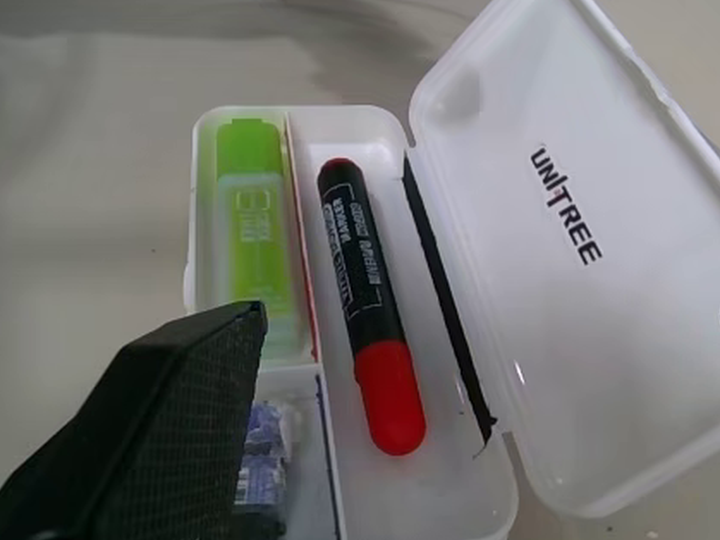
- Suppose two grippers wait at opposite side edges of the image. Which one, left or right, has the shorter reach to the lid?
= right
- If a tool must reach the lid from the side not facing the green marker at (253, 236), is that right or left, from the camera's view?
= right
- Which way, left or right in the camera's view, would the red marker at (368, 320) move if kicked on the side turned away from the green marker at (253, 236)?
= left
